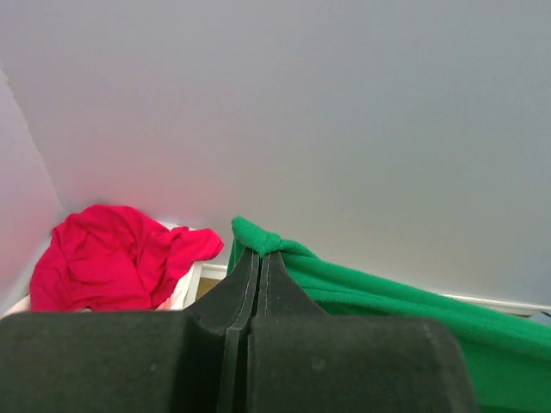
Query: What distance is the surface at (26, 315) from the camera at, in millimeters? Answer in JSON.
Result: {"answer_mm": 34}
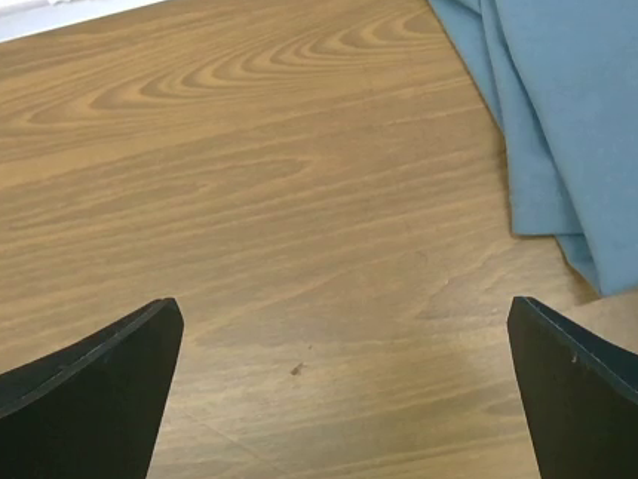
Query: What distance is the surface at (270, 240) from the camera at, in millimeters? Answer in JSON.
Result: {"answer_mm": 359}
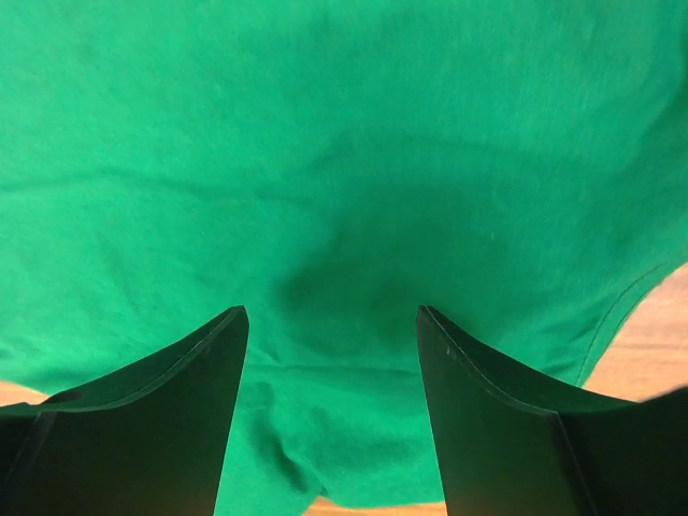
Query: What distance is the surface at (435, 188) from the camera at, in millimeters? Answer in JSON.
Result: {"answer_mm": 147}
